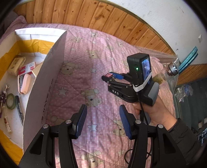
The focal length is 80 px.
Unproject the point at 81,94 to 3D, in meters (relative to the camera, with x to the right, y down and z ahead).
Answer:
(-0.061, 0.024, 0.222)

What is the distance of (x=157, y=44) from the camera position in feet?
1.586

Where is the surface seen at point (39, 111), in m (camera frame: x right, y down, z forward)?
(-0.108, 0.045, 0.101)

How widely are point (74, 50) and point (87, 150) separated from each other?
34.7cm

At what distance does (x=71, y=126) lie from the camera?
0.072 meters

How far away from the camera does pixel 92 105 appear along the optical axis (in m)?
0.220

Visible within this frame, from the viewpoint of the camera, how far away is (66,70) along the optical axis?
236 millimetres

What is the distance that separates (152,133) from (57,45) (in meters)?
0.208

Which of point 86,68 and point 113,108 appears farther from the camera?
point 86,68

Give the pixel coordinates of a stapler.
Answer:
(24, 84)

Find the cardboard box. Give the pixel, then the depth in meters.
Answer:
(42, 80), 0.103 meters

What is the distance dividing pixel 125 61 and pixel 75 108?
322mm

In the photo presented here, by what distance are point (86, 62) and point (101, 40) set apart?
20.8 centimetres

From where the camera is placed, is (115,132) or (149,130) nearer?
(149,130)

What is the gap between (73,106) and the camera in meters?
0.198

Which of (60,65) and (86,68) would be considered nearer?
(60,65)

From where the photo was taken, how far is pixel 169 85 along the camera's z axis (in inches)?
21.78

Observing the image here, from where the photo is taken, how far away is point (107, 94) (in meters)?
0.255

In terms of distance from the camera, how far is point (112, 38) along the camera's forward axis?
0.453m
